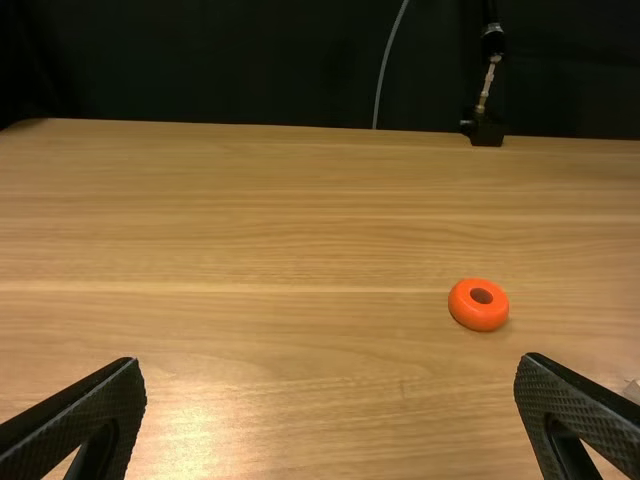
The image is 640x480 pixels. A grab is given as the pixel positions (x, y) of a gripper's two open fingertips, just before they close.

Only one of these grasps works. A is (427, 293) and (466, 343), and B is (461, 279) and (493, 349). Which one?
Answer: B

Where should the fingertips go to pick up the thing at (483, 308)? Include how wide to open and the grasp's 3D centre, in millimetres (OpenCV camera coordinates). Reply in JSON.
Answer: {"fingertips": [[434, 294], [519, 330]], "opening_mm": 65, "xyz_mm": [115, 56, 295]}

